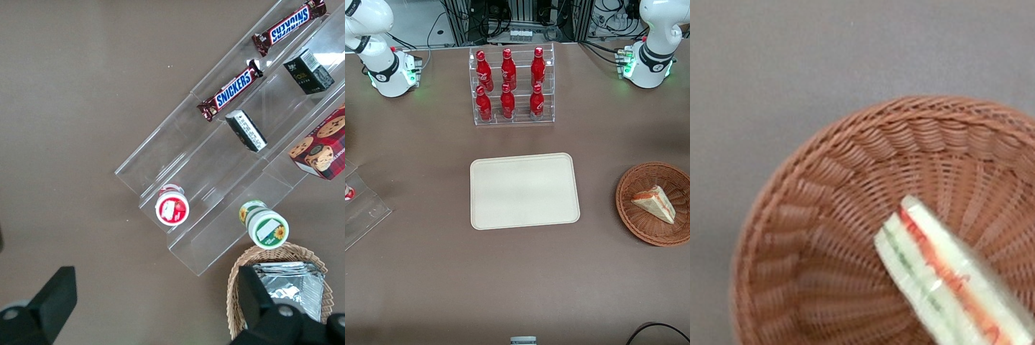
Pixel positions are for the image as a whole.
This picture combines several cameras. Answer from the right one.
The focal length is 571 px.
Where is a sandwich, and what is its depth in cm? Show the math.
Position in the image: (953, 297)
Opposite edges: (922, 323), (988, 267)
Size in the image = √((988 - 922)² + (323 - 267)²) = 87 px
True size ≈ 5.6 cm
Distance = focal length · true size / size in the image = 571 · 5.6 / 87 = 36.8 cm
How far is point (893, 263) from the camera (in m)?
0.401
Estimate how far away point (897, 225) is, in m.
0.410
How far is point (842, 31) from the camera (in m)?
0.437
